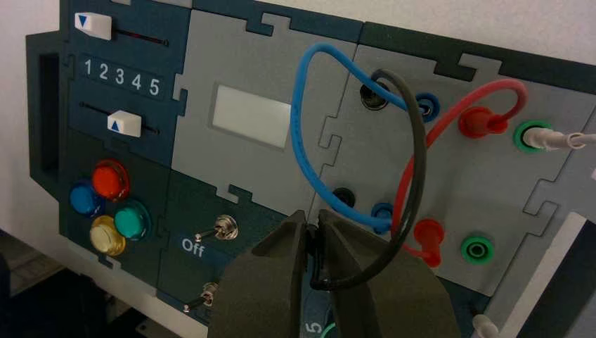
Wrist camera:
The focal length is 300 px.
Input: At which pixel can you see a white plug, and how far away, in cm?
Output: (552, 139), 10.6 centimeters
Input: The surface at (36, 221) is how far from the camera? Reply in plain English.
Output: The surface at (36, 221) sits 41.6 centimeters from the camera.
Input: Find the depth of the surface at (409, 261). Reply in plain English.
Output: The estimated depth of the surface at (409, 261) from the camera is 8.2 centimeters.
